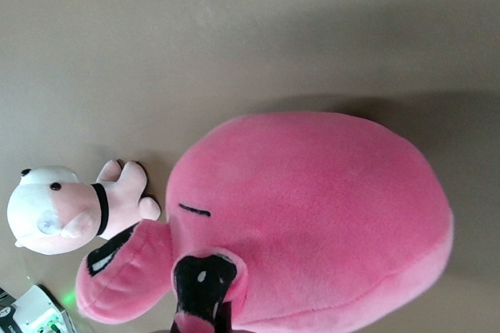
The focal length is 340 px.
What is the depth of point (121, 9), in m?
0.379
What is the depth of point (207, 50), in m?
0.337
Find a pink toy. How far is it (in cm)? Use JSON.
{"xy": [327, 212], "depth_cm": 17.6}
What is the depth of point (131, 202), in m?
0.466
